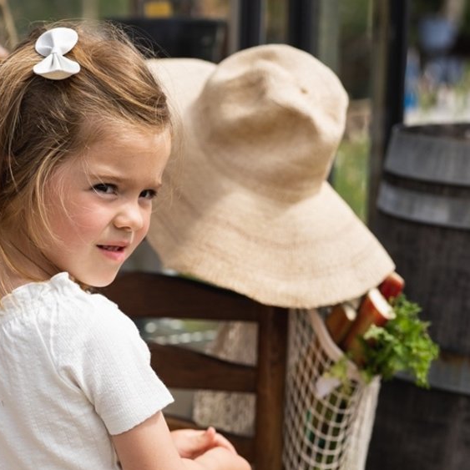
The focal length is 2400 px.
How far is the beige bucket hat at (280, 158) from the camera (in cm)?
278.5
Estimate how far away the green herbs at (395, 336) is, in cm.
281.9
